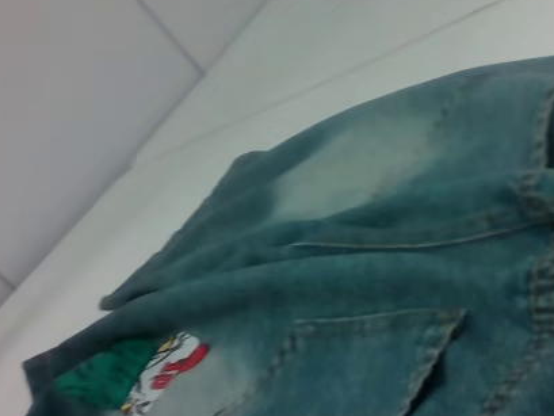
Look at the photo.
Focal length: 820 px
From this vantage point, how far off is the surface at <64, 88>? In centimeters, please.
102.8 centimeters

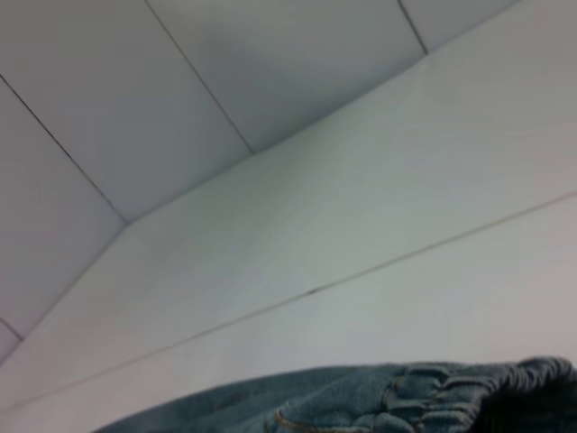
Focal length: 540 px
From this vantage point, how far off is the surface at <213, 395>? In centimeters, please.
41.7 centimeters

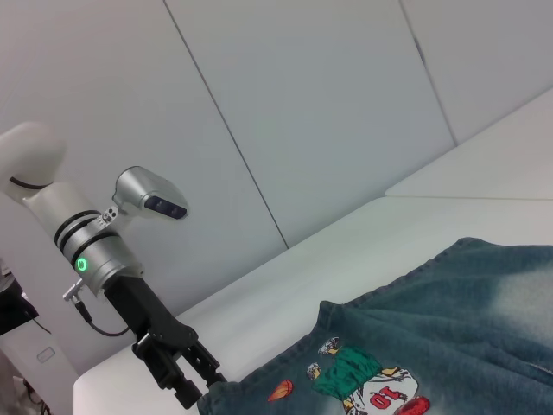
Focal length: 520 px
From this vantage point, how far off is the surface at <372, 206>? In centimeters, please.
92.3 centimeters

